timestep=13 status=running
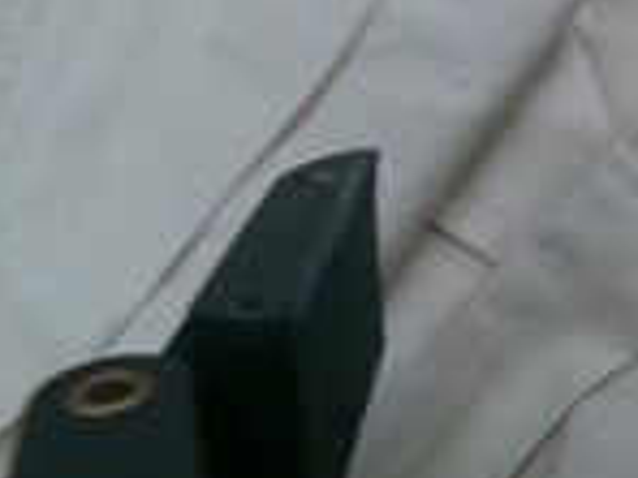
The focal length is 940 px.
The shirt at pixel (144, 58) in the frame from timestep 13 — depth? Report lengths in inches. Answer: 5.9 inches.
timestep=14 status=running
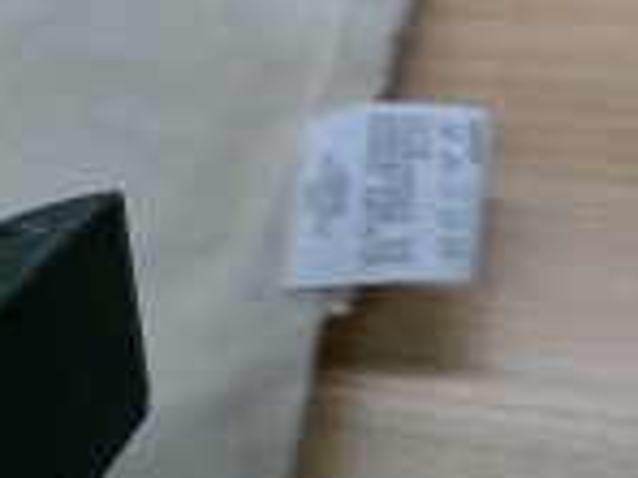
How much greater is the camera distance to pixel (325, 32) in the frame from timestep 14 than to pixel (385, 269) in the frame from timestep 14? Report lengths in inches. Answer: 1.3 inches.
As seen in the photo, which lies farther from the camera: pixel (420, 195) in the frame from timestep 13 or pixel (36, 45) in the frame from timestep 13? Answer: Pixel (36, 45) in the frame from timestep 13.
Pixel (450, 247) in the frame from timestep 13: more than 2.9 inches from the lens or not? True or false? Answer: True.
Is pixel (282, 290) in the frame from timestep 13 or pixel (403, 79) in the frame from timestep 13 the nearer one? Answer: Pixel (282, 290) in the frame from timestep 13.
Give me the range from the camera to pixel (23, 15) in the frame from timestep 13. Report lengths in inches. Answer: 6.4 inches.
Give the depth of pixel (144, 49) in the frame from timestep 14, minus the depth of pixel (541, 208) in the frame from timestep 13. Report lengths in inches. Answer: 1.8 inches.
